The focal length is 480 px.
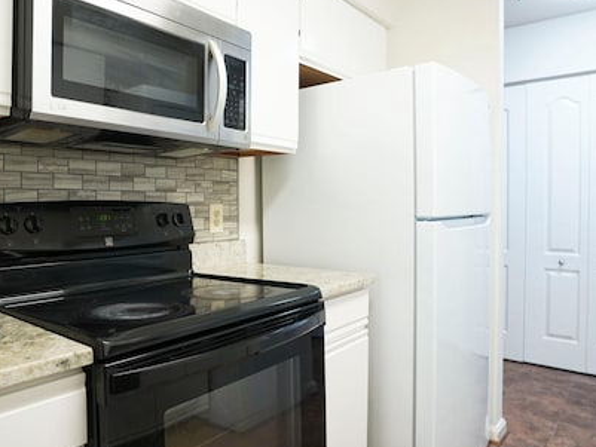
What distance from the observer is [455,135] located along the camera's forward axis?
1907mm

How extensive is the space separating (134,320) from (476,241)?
5.14ft

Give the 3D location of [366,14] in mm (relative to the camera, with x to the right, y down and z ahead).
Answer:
(339, -1060, 2404)

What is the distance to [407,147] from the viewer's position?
1813 millimetres

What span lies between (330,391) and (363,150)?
2.96 feet

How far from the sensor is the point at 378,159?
189 cm

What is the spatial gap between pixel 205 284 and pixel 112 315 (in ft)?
1.64

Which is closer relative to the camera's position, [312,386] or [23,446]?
[23,446]

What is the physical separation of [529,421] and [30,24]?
2.96 metres

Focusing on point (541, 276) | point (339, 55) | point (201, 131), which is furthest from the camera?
point (541, 276)

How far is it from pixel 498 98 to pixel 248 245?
1.39m

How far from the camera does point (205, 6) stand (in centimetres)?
147

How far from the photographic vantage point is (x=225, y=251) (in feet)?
6.73

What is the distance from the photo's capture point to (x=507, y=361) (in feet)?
12.6

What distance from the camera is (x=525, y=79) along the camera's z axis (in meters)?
3.61

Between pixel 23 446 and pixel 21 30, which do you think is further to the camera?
pixel 21 30

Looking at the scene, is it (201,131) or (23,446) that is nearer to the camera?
(23,446)

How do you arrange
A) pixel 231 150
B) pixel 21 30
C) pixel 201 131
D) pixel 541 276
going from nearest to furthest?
1. pixel 21 30
2. pixel 201 131
3. pixel 231 150
4. pixel 541 276

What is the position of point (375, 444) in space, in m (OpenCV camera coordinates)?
(0.29, 0.86, 1.97)

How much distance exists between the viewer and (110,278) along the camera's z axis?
146 cm

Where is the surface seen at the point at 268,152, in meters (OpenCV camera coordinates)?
(-0.12, -0.29, 1.93)

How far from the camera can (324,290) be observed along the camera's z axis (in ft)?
5.14

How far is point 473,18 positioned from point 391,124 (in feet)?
3.24
